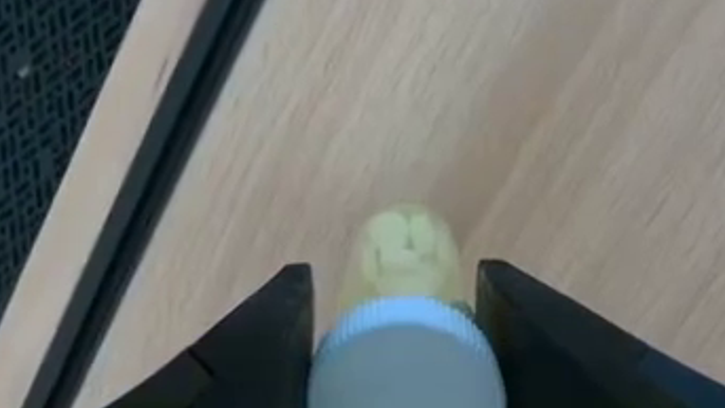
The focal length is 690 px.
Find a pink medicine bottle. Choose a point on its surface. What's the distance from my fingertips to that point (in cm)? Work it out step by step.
Where the fingertips would meet: pixel (393, 295), depth ≈ 11.0 cm
Pink medicine bottle: pixel (409, 398), depth ≈ 8.6 cm
Ahead = object depth − fingertip depth = 8.6 − 11.0 = -2.4 cm
Right of the fingertips ≈ 0.0 cm
Down from the fingertips ≈ 0.9 cm
Distance = √(ahead² + right² + down²) = √((-2.4)² + 0.0² + 0.9²) = 2.6 cm
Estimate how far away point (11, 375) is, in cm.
21.9
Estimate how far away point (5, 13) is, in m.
0.508
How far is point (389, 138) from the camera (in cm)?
15.5
